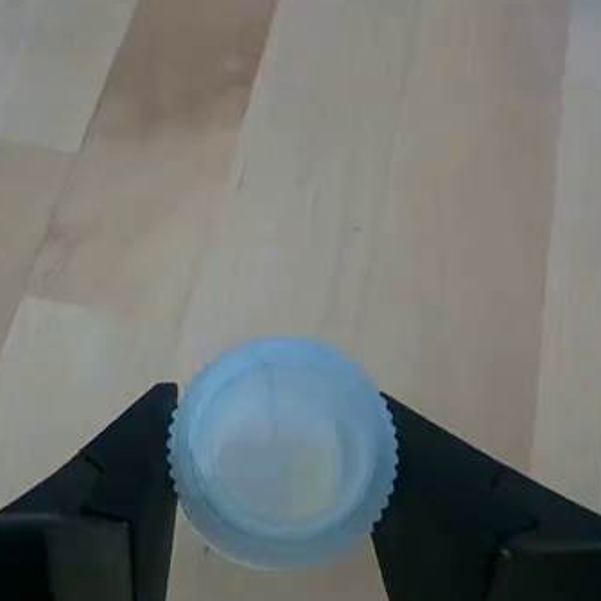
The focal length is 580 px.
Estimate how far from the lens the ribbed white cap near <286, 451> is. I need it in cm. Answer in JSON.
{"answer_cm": 8}

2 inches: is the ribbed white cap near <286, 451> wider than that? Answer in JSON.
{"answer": false}

